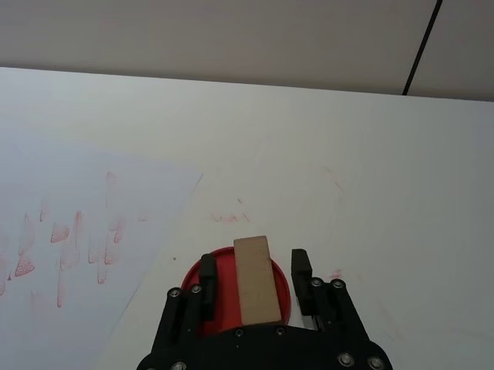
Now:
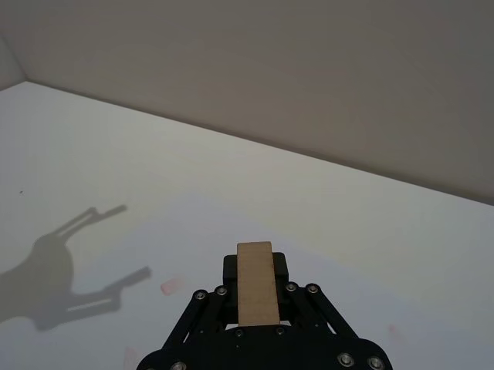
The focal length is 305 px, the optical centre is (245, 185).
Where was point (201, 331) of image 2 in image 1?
on the gripper
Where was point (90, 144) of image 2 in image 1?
out of view
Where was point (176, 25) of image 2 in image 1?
out of view
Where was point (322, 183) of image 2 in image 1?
[95, 91]
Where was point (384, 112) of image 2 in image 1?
[124, 15]
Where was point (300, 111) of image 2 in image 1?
[64, 29]
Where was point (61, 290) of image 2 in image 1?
out of view
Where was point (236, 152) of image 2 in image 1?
[17, 81]
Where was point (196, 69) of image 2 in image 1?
out of view
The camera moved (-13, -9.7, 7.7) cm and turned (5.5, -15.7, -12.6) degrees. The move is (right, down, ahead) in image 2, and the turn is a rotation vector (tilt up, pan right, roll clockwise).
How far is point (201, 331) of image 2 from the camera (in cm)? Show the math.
In image 1: it moves with the camera, so can't triangulate
Estimated depth ≈ 12.2 cm
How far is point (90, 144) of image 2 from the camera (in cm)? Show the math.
In image 1: out of view, so can't triangulate
Estimated depth ≈ 39.8 cm
